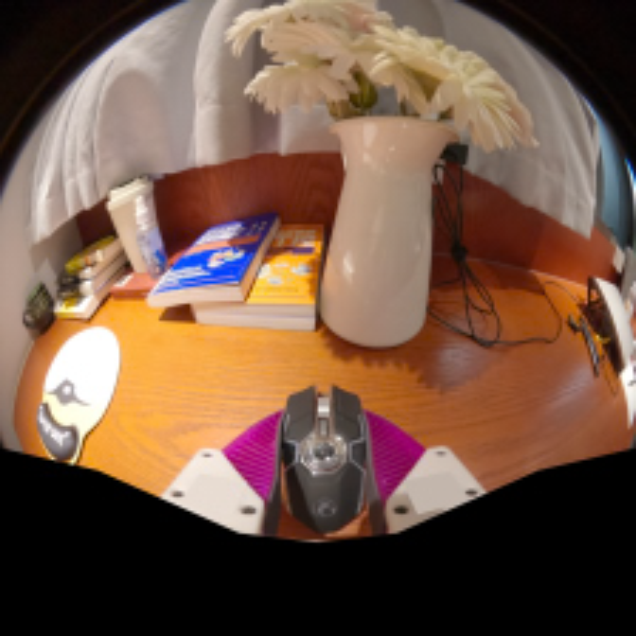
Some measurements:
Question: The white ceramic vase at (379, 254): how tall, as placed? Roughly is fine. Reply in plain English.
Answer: It's 0.21 m tall.

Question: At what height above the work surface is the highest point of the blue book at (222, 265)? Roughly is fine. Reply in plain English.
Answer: It reaches 0.06 m.

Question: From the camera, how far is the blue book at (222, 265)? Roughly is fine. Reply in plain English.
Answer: 0.28 m or so.

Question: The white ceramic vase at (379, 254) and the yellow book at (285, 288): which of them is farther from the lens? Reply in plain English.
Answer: My answer is the yellow book.

